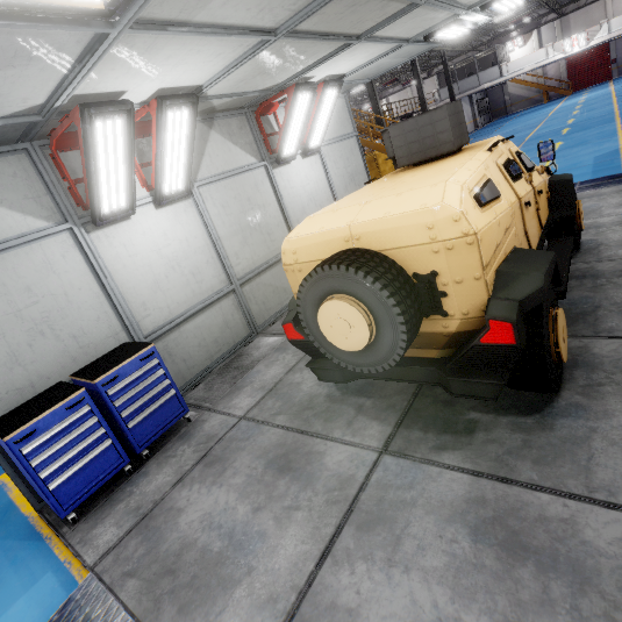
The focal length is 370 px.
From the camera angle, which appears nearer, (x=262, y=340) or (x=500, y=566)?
(x=500, y=566)

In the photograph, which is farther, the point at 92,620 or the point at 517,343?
the point at 92,620

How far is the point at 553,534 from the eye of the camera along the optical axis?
7.92 ft

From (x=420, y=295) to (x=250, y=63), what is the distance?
4063 millimetres

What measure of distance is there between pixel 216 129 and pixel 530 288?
6.05m

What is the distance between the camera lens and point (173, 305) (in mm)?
5939

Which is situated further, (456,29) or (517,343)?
(456,29)

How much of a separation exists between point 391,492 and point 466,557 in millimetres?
712

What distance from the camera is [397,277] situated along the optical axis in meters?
2.78

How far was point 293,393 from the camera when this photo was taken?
4.88 meters

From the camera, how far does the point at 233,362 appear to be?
21.1ft

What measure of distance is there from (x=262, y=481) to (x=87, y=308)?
10.9ft

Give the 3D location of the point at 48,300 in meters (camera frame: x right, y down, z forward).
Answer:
(-3.30, -0.14, 4.64)

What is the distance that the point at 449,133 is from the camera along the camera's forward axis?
4106mm

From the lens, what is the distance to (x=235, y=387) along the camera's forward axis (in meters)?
5.56

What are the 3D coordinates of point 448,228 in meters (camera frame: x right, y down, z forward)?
(0.98, -0.60, 2.64)

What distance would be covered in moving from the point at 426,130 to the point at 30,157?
4.84 meters

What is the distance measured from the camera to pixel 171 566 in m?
3.17

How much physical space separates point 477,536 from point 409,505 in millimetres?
505

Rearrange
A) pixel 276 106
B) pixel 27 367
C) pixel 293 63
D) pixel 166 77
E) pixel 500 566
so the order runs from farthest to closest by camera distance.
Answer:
pixel 276 106 > pixel 293 63 > pixel 27 367 > pixel 166 77 > pixel 500 566

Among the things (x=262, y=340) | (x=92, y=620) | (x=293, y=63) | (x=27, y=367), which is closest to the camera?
(x=92, y=620)

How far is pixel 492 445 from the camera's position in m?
3.14

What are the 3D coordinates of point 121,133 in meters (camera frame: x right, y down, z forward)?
(-2.33, -2.19, 4.43)
